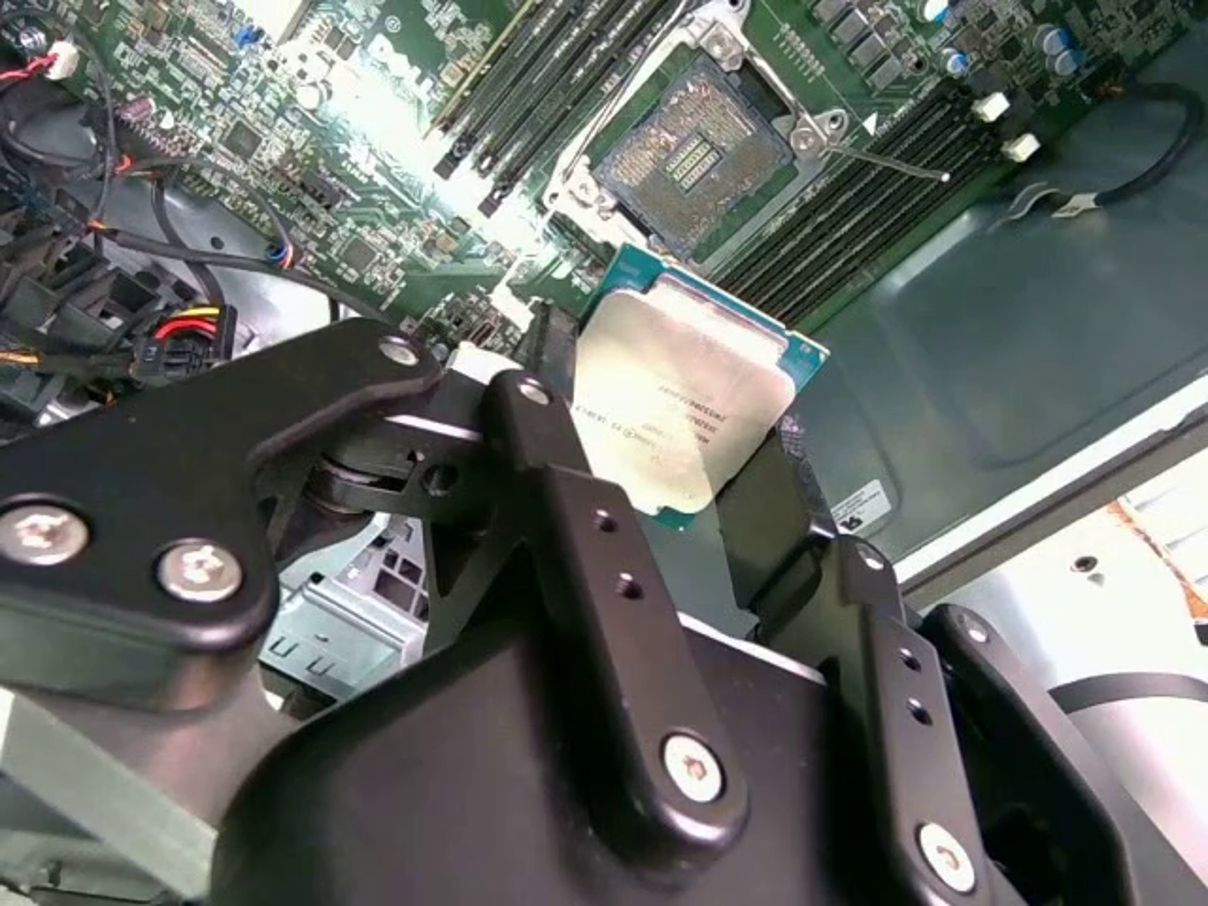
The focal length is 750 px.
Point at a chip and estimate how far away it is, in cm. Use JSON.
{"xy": [703, 151], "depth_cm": 28.1}
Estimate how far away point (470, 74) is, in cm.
26.9
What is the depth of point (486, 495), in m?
0.11
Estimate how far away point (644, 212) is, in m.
0.29
